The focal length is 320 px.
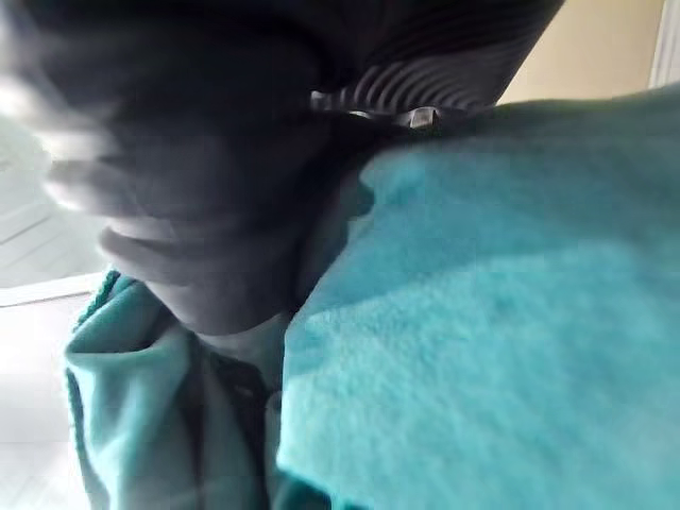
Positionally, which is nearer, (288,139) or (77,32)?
(77,32)

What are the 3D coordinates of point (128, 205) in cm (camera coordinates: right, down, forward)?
(-3.7, -1.1, 5.9)

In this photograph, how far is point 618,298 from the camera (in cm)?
7.6

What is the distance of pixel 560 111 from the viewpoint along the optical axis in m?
0.062

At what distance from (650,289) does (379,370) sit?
2.28 inches

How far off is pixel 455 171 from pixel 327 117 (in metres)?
0.030

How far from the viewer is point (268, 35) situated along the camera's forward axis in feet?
0.171

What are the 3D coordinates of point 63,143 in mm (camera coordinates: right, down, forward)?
(-44, -20, 53)

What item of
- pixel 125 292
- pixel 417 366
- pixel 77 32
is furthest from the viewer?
pixel 125 292

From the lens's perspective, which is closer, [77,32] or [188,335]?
[77,32]

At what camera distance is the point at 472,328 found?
0.086m

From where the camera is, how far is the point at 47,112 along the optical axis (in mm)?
48

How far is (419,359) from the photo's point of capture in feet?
0.202

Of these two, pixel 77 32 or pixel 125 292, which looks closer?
pixel 77 32

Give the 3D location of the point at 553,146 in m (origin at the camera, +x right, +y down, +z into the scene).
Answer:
(0.042, -0.023, 0.061)

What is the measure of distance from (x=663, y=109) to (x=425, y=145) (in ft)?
0.138

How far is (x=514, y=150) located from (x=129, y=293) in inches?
3.71

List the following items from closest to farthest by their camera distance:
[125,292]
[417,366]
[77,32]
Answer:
[77,32] < [417,366] < [125,292]

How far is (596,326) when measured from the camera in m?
0.065

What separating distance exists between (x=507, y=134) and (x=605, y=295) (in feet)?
0.160

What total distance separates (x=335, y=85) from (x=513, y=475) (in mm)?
99

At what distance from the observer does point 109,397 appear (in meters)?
0.070

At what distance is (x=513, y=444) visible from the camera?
74mm
